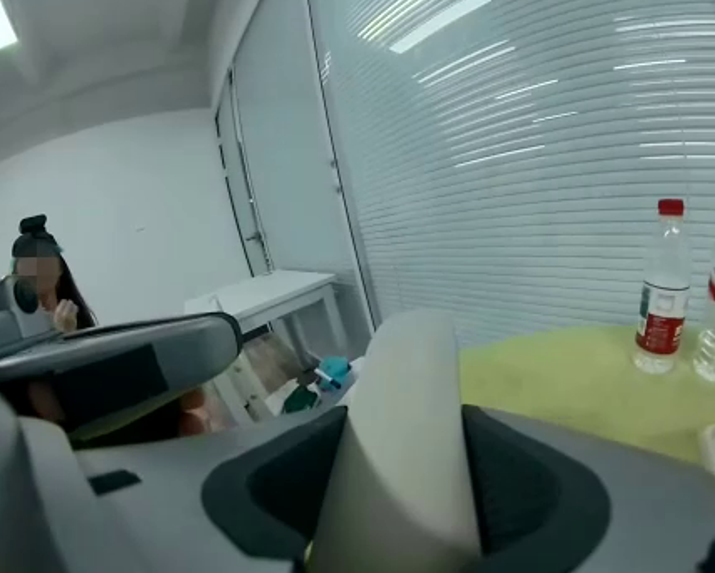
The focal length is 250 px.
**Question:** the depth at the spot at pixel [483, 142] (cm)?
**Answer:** Approximately 46.0 cm

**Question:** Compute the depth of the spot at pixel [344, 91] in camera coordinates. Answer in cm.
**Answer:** Approximately 73.2 cm

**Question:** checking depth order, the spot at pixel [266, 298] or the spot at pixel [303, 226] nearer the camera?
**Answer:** The spot at pixel [266, 298]

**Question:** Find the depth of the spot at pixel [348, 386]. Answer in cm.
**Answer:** Approximately 78.9 cm

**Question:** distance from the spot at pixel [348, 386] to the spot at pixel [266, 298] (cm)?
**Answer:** Approximately 47.3 cm

